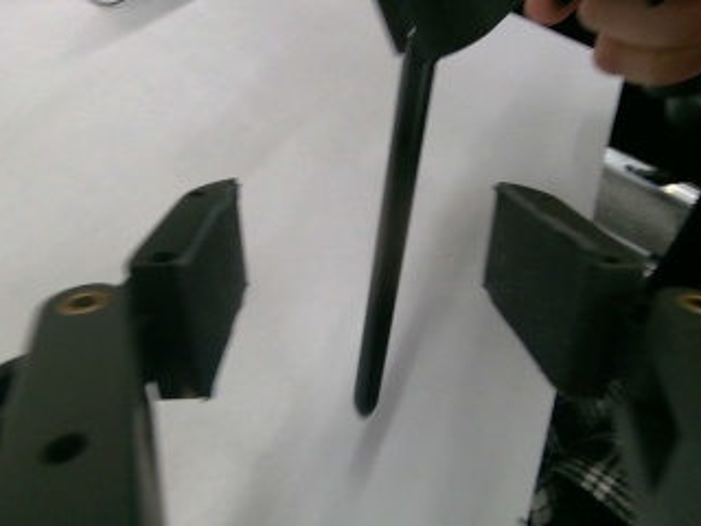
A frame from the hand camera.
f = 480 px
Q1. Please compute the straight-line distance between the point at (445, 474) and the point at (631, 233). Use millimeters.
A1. 1895mm

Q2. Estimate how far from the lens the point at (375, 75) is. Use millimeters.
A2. 322mm

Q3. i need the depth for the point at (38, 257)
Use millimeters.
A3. 185mm

